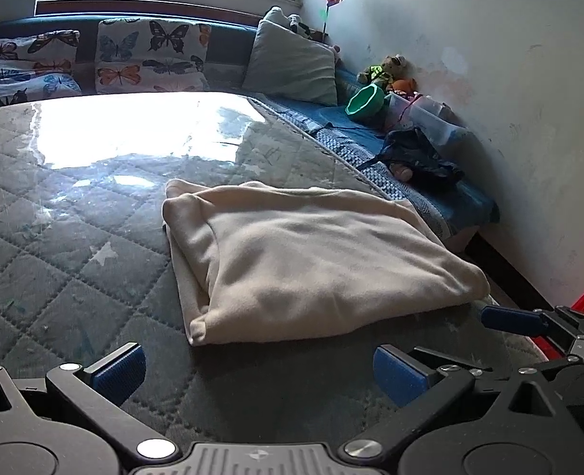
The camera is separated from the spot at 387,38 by 2.12 m.
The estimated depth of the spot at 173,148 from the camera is 0.41 m.
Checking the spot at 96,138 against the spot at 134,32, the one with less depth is the spot at 96,138.
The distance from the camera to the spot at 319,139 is 1.69 m.
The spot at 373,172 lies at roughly 1.48 m from the camera.
